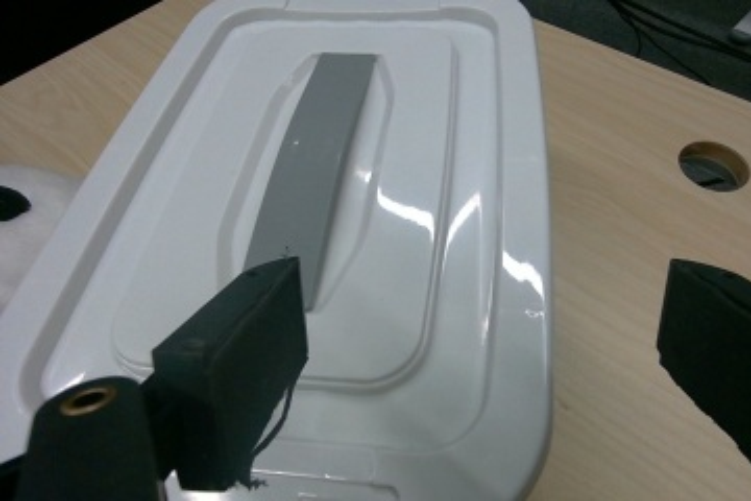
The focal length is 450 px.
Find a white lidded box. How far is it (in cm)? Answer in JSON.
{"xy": [345, 239], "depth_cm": 15.2}
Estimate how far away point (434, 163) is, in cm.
16.8
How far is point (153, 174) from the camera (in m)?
0.178
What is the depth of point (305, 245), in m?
0.149
